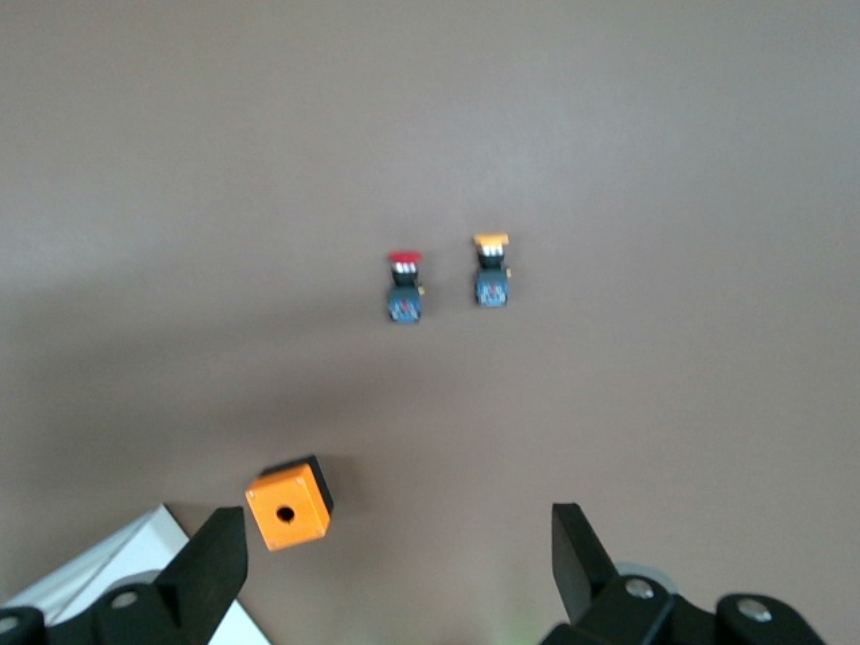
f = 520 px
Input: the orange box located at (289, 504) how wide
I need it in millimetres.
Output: 88
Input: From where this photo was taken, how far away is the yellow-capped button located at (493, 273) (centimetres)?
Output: 58.2
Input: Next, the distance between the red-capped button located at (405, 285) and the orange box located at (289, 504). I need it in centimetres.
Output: 28.7
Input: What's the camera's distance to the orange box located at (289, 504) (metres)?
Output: 0.600
